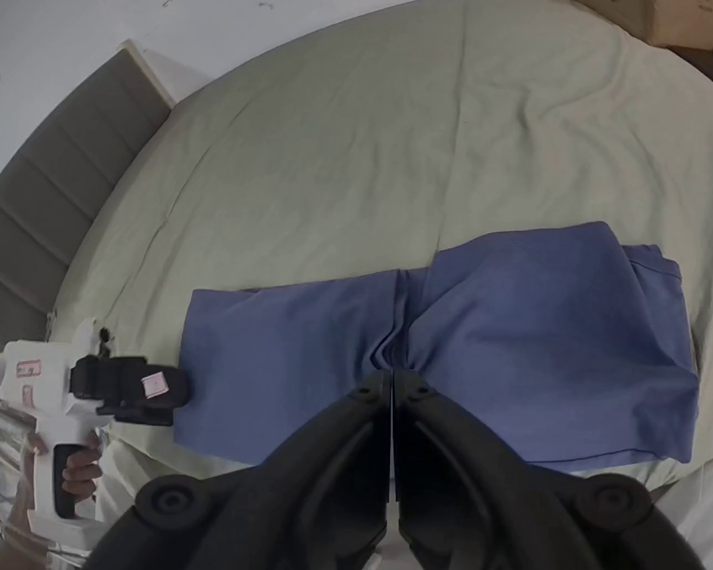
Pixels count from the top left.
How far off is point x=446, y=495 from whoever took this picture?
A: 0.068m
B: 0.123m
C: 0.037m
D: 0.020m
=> A: 0.068m
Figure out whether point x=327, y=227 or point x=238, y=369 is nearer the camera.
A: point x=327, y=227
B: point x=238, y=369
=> B: point x=238, y=369
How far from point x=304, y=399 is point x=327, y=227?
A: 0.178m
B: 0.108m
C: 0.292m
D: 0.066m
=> A: 0.178m
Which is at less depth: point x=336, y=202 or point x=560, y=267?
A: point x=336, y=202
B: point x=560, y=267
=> B: point x=560, y=267
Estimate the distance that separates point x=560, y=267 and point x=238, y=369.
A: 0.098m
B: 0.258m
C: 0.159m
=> B: 0.258m
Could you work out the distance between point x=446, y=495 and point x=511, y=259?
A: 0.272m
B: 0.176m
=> B: 0.176m
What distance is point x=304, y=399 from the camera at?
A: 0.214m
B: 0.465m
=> A: 0.214m
